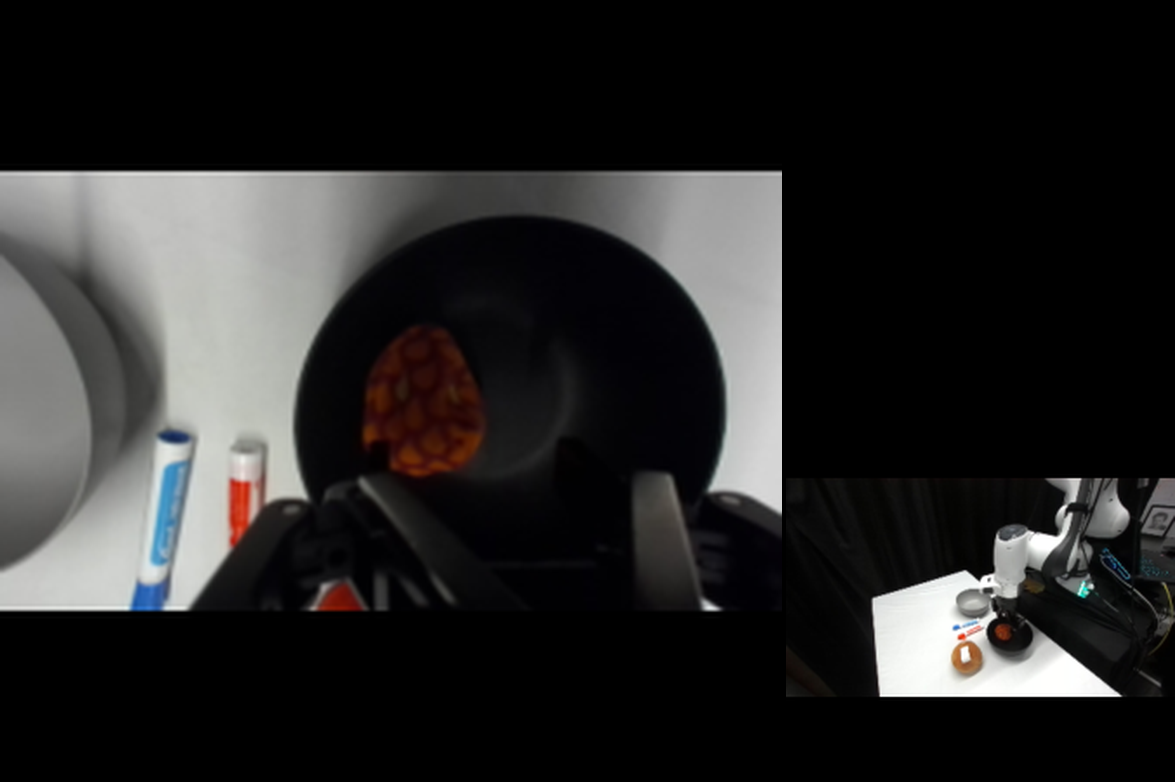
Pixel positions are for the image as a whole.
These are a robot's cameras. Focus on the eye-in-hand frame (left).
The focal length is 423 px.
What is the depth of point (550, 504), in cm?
23.2
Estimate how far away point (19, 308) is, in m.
0.23
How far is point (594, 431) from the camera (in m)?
0.23
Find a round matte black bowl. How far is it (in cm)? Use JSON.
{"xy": [671, 333], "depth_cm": 17.4}
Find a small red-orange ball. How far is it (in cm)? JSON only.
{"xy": [424, 403], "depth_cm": 20.3}
